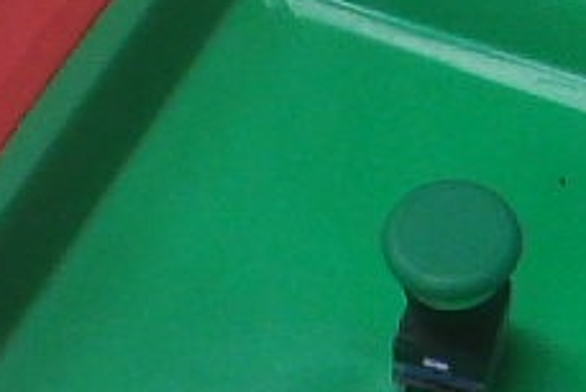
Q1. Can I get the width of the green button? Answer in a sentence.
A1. From the image, the width of the green button is estimated at 0.037 m.

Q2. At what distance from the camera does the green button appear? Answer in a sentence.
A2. The green button has a depth from the camera of 0.335 m.

